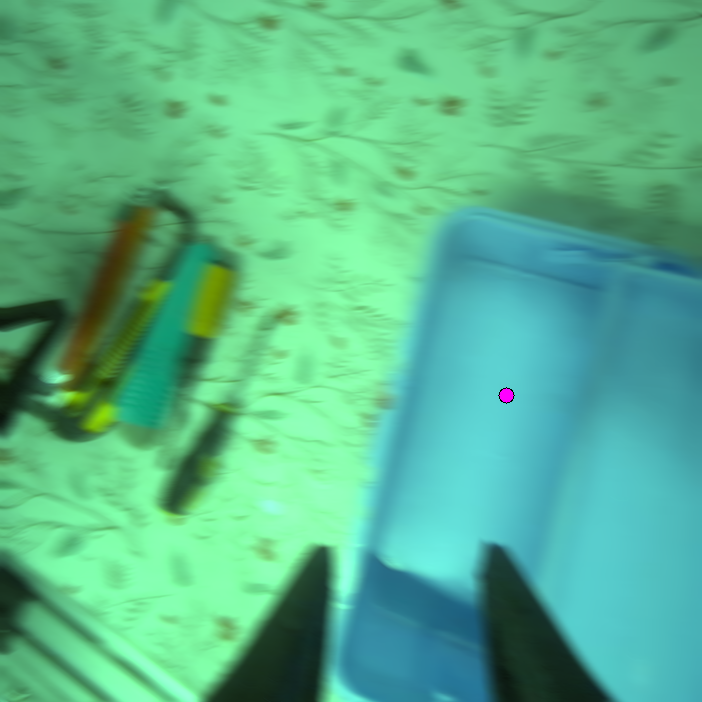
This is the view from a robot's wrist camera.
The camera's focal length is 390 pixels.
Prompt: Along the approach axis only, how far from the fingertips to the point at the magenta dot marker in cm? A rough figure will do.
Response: 18 centimetres

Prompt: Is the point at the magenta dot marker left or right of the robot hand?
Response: right

